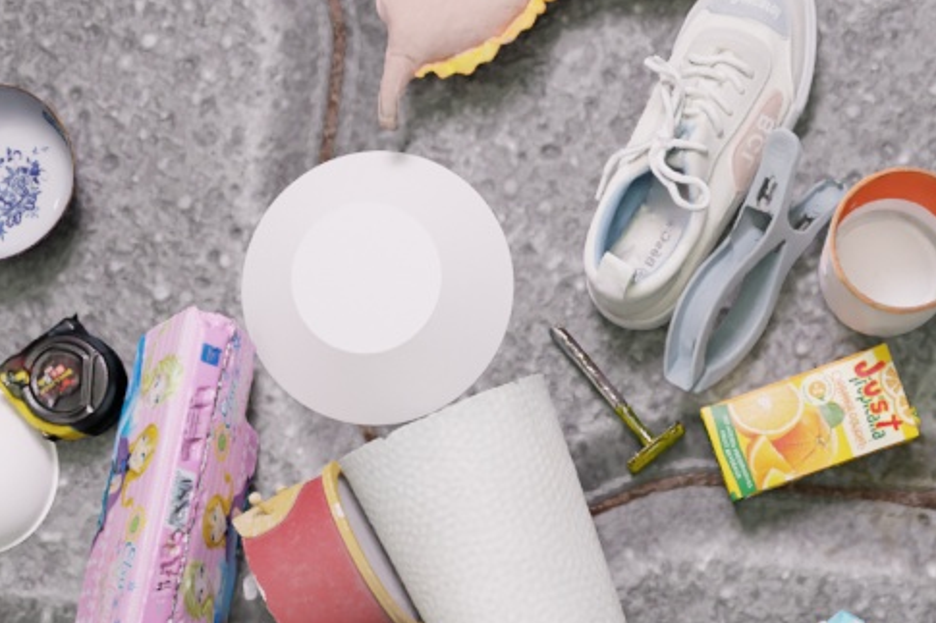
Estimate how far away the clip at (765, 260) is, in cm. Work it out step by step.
Opposite edges: (799, 137), (666, 379)
Physical size across the view ≈ 16.7 cm
Size in the image = sqrt((799 - 666)^2 + (379 - 137)^2) = 276 px
Focal length ≈ 1770 px
Distance from the camera = focal length * physical size / size in the image = 1770 * 16.7 / 276 = 107.1 cm
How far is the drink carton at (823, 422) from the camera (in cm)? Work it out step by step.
Opposite edges: (715, 458), (903, 390)
Physical size across the view ≈ 12.1 cm
Size in the image = sqrt((903 - 715)^2 + (458 - 390)^2) = 200 px
Distance from the camera = focal length * physical size / size in the image = 1770 * 12.1 / 200 = 107.1 cm
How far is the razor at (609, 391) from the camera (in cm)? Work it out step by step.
Opposite edges: (556, 324), (642, 473)
Physical size across the view ≈ 10.6 cm
Size in the image = sqrt((642 - 556)^2 + (473 - 324)^2) = 172 px
Distance from the camera = focal length * physical size / size in the image = 1770 * 10.6 / 172 = 109.1 cm
